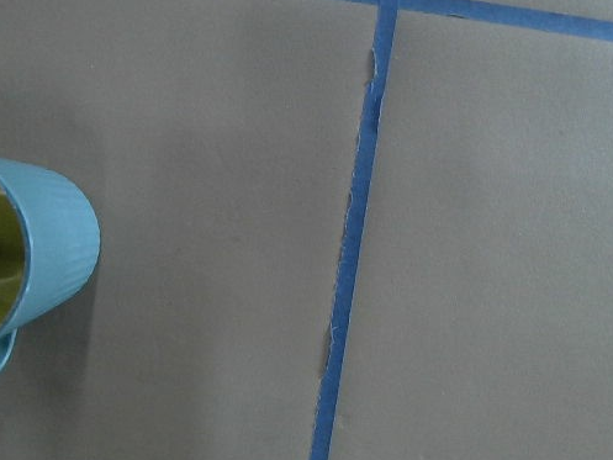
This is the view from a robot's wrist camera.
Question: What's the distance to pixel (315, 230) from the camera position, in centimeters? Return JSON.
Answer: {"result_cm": 31.1}

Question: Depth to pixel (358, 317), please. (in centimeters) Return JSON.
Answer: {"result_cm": 31.5}

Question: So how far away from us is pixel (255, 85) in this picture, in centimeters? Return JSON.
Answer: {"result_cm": 30.5}

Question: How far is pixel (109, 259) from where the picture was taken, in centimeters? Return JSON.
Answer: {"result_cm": 30.4}

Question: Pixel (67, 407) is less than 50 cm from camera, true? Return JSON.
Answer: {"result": true}

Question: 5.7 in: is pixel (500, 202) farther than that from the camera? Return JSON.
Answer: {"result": true}

